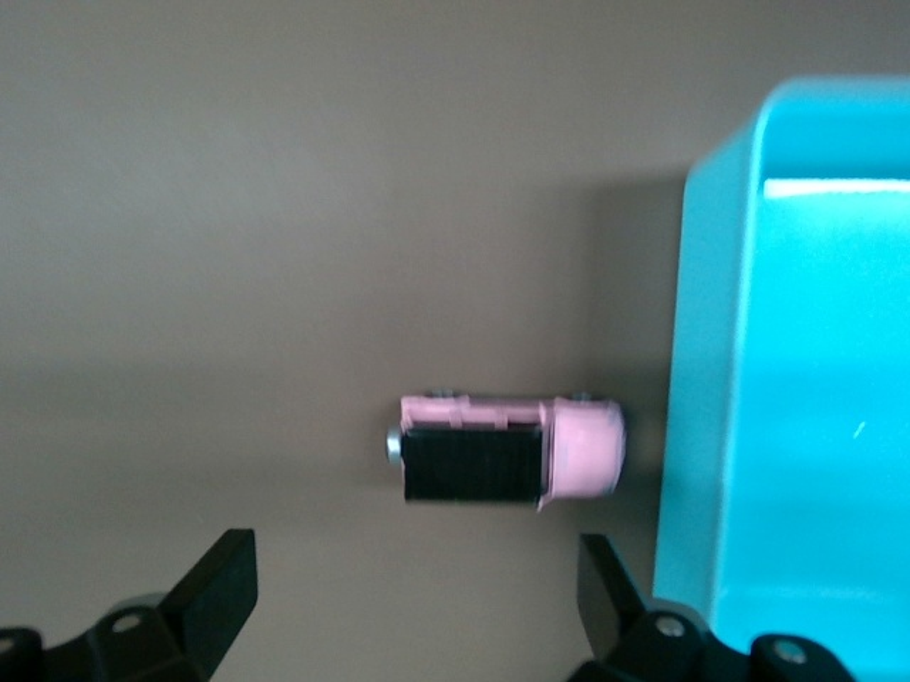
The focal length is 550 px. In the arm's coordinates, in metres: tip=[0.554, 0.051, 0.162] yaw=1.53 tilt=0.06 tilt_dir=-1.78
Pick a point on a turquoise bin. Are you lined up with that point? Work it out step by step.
Turquoise bin: at (785, 532)
Spot straight below the gripper: (446, 441)
Gap right in the image ≈ 0.191 m
Gap up in the image ≈ -0.066 m
Image right, in the arm's axes = (cos(yaw), sin(yaw)) = (cos(1.53), sin(1.53)) = (0.041, 0.999)
Image up, in the arm's axes = (-sin(yaw), cos(yaw)) = (-0.999, 0.041)
Move = gap right * image right + gap up * image up = 0.191 * (0.041, 0.999) + (-0.066) * (-0.999, 0.041) = (0.074, 0.188) m
Goal = tip + move = (0.554, 0.051) + (0.074, 0.188) = (0.628, 0.239) m
Length of the move = sqrt(0.074^2 + 0.188^2) = 0.202 m
Lined up (within 0.02 m)? 0.202 >= 0.02, so no
